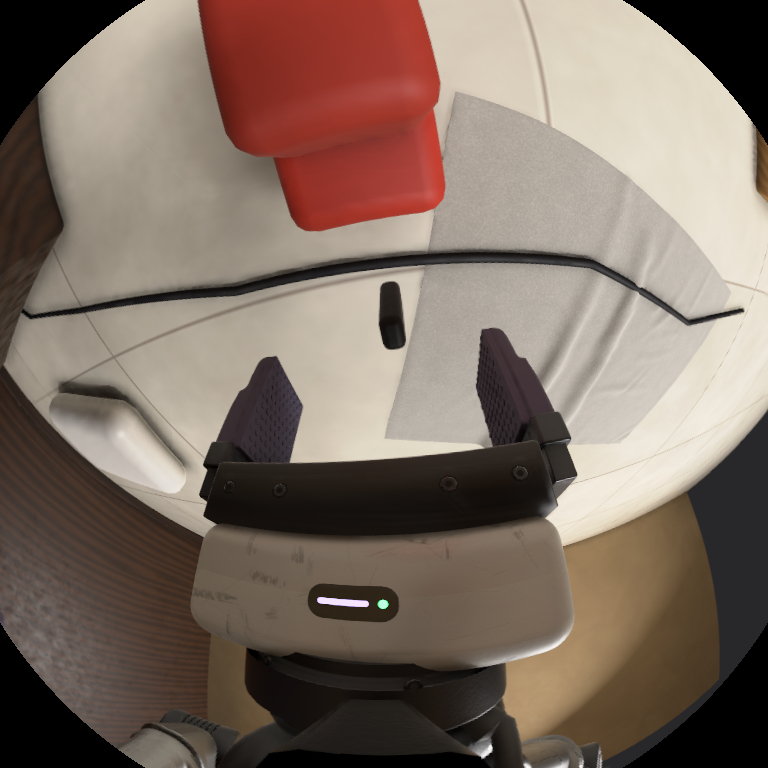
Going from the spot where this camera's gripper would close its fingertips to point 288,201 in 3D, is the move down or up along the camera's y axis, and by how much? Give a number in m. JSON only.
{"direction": "up", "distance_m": 0.060}

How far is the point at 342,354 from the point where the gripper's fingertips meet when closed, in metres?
0.167

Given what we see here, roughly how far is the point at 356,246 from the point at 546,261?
0.170 meters

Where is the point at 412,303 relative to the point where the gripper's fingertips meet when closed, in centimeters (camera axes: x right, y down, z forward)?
(2.8, -7.0, 11.6)

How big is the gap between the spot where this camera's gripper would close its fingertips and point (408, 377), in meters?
0.183

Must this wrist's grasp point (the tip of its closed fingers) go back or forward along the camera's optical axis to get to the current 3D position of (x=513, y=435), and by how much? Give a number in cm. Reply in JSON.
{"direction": "back", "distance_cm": 4.8}

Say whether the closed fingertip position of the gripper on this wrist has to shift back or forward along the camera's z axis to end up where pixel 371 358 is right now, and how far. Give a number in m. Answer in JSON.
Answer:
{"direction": "forward", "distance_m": 0.163}

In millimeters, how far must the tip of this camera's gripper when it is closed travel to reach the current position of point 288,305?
164

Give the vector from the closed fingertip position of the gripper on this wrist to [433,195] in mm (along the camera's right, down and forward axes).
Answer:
(19, -59, -54)

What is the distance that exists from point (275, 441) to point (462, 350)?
0.226 meters

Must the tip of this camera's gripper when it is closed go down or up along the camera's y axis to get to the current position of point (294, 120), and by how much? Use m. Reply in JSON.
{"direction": "up", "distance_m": 0.046}

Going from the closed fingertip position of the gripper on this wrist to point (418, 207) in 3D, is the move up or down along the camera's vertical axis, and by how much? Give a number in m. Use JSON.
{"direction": "up", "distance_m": 0.056}

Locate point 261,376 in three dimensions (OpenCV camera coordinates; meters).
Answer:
(-0.055, -0.003, 0.113)

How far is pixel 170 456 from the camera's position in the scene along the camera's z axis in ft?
1.458

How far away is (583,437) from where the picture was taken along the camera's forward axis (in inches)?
16.49

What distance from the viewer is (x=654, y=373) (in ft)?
0.982

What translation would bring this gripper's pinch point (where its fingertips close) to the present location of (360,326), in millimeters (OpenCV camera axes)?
(-22, -51, 134)

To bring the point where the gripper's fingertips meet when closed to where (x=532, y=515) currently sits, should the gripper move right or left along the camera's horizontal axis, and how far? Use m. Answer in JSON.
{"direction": "right", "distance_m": 0.036}

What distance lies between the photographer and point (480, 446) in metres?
0.422

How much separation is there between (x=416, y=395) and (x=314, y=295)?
0.171 m
